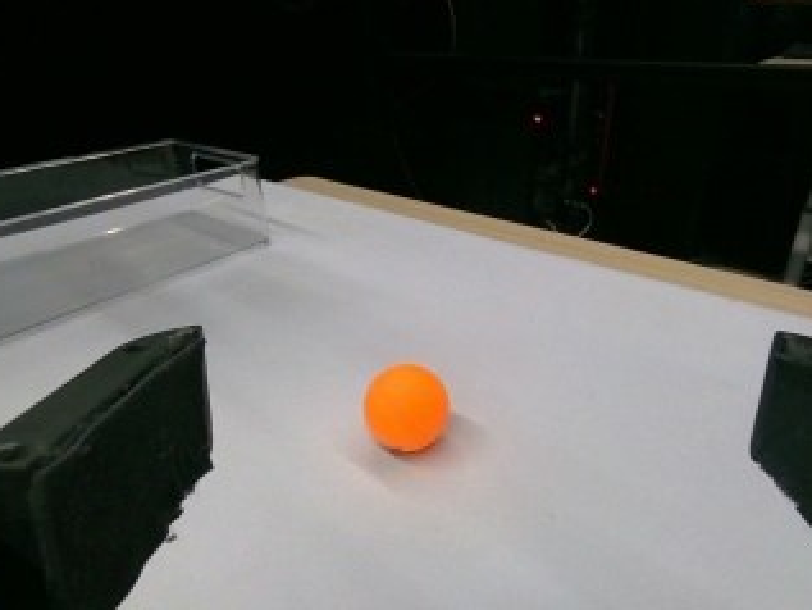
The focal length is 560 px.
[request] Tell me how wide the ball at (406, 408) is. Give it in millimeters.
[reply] 38 mm
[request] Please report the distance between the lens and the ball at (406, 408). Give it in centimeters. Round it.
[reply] 24 cm
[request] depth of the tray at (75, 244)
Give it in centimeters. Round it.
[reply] 38 cm
